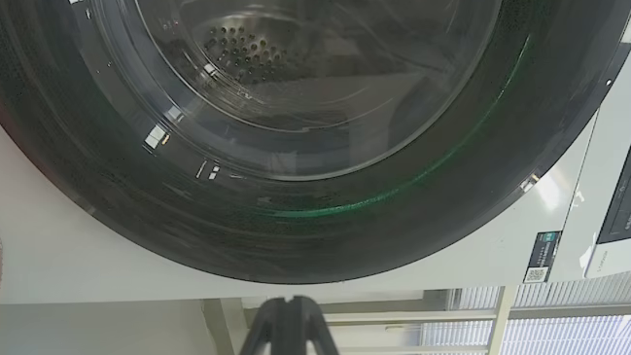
[request] Please tell me the depth of pixel [590, 341] as seen from the camera. Measure in inches. Format: JSON
[reply] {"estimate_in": 69.9}
[request] Pixel [295, 7] is how far from the camera, in inches? Format: JSON
[reply] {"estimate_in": 15.6}
[request] depth from camera for pixel [613, 301]
Measure in inches. Format: JSON
[reply] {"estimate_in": 66.2}
[request] Please tell me the depth of pixel [560, 110] as seen from the camera. Measure in inches. Format: JSON
[reply] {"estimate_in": 14.1}
